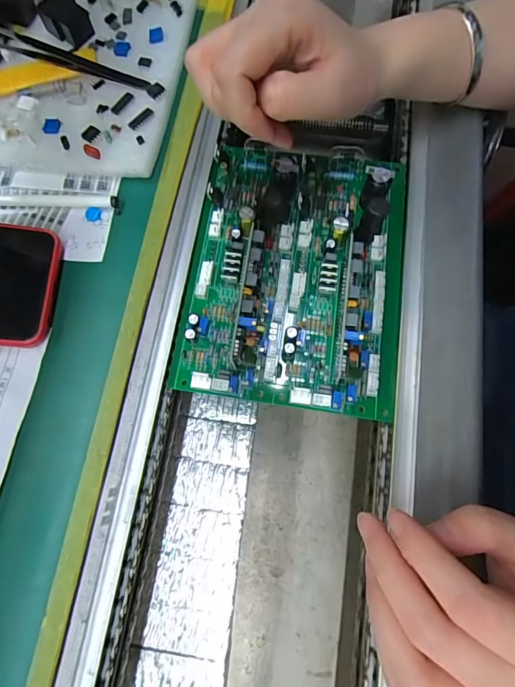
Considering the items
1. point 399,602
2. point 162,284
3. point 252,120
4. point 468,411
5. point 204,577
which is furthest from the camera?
point 204,577

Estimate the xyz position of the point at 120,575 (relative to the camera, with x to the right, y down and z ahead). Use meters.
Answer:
(-0.074, 0.124, 0.237)

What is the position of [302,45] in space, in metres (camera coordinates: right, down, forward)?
(0.021, -0.136, 0.187)

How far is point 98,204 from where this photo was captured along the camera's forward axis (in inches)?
10.94

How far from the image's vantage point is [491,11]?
0.855 ft

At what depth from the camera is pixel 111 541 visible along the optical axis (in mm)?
235

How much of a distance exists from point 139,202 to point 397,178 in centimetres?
18.1

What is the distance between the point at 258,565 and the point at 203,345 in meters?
0.181

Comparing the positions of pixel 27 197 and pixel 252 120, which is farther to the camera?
pixel 27 197

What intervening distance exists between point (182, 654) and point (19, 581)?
0.476ft

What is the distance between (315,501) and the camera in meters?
0.343

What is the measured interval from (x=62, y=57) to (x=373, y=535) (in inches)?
13.90

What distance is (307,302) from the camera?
0.274 metres

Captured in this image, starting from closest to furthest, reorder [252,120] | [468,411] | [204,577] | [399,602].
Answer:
[399,602] < [252,120] < [468,411] < [204,577]

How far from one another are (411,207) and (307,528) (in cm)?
24.8

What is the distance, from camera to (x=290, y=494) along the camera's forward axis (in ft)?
1.132

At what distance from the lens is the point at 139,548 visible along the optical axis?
24.6 centimetres

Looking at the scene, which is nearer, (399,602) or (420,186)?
(399,602)

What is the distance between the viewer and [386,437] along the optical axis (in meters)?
0.256

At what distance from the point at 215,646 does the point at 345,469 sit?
0.154 m

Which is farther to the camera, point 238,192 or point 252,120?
point 238,192

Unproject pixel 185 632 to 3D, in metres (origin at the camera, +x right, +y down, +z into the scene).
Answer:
(-0.051, 0.203, 0.315)

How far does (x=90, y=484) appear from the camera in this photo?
233 mm
